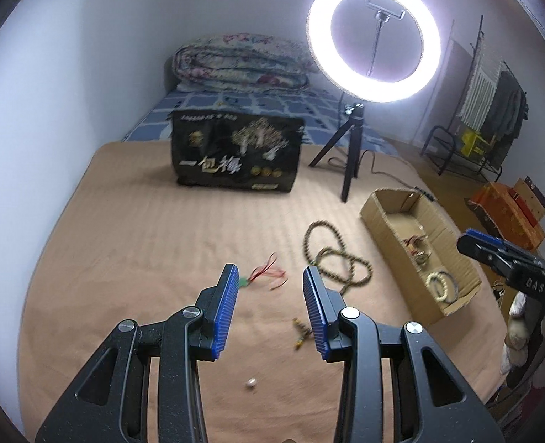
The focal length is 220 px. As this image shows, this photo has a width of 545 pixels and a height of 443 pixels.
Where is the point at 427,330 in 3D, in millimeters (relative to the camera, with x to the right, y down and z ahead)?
(249, 177, 255)

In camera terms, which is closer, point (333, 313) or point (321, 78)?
point (333, 313)

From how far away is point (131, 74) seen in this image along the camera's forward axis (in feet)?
1.618

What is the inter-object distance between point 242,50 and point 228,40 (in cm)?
8.4

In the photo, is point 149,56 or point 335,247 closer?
point 335,247

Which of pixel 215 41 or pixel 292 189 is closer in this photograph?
pixel 292 189

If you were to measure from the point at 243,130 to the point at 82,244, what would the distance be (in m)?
0.339

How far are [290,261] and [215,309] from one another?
245mm

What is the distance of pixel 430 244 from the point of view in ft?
1.260

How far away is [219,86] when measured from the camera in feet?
2.985

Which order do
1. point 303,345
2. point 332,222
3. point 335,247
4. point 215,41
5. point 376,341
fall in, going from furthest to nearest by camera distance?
point 215,41, point 332,222, point 335,247, point 303,345, point 376,341

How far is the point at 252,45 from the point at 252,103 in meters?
0.320

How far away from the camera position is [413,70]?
275 millimetres

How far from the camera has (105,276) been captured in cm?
24.0

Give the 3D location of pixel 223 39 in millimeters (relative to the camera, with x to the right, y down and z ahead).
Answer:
(-227, -844, 742)

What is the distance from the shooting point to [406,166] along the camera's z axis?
64.8 cm

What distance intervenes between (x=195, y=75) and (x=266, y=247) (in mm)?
955

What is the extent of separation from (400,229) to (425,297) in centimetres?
18.6

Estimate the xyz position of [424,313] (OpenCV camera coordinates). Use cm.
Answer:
(22.5, 13.7, 24.5)

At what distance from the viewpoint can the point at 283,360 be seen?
0.220m

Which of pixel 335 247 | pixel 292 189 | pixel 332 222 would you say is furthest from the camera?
pixel 292 189

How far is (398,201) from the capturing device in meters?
0.415

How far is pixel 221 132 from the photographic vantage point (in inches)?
13.65
